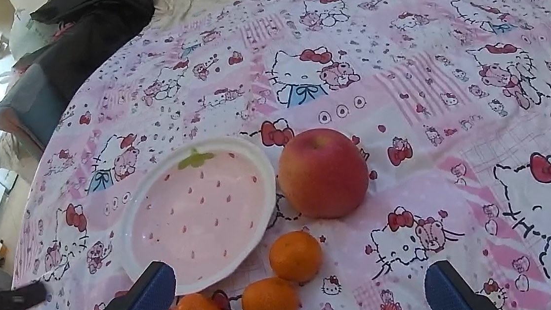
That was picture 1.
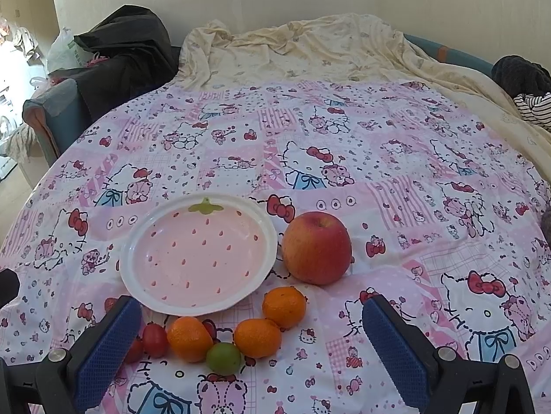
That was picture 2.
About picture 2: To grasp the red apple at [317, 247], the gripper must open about 7.8 centimeters.
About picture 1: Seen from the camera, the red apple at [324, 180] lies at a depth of 25.0 centimeters.
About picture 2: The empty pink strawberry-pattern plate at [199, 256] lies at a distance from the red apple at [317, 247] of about 15.6 centimeters.
